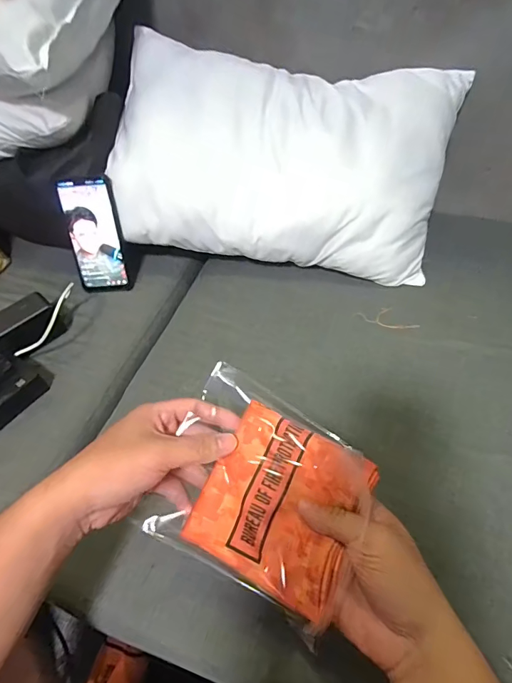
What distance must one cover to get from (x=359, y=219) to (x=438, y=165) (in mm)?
135

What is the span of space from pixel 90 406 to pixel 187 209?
0.976 feet

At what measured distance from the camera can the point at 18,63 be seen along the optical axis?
1.477ft

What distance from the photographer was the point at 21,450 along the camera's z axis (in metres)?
0.50

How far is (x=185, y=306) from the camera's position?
62.1 centimetres

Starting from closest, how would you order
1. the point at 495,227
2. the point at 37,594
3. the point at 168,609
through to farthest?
1. the point at 37,594
2. the point at 168,609
3. the point at 495,227

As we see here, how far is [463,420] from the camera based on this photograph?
0.46 meters

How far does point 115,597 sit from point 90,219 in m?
0.48

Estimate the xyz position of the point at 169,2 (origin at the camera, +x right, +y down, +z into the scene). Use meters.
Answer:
(-0.131, -0.512, 0.617)

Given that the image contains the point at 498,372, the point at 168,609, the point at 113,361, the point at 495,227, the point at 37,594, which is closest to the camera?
the point at 37,594

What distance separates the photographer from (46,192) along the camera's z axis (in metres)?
0.58

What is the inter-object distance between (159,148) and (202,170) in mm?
65

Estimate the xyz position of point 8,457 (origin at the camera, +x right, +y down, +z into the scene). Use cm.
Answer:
(-30.1, 14.1, 49.6)

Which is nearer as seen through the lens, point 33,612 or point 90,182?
point 33,612

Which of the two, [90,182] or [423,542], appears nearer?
[423,542]

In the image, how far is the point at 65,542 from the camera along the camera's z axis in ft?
0.93

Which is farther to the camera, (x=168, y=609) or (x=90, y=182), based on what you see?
(x=90, y=182)

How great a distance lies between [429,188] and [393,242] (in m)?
0.09

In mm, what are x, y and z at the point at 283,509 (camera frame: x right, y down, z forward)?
(21, 126, 306)

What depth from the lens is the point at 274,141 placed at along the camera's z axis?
21.39 inches

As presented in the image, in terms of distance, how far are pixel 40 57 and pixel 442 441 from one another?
61.3 cm

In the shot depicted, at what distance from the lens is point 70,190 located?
574 millimetres

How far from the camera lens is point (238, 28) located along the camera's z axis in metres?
0.62
